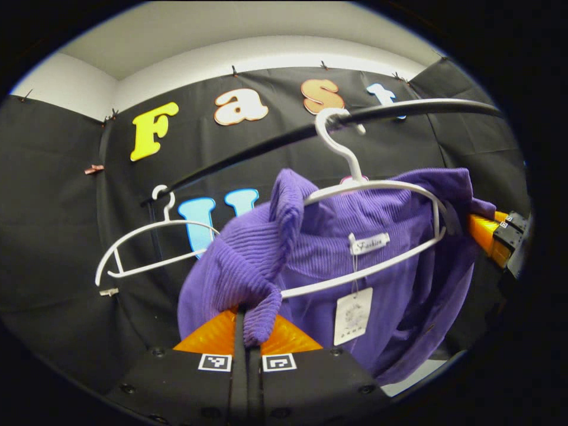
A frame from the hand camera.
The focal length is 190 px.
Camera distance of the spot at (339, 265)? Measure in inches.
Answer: 7.3
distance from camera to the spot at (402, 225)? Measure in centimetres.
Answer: 20.4
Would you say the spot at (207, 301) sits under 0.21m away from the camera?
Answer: yes
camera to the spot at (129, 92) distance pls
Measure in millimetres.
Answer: 691
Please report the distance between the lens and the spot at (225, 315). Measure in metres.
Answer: 0.108
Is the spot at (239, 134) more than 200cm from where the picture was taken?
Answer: no
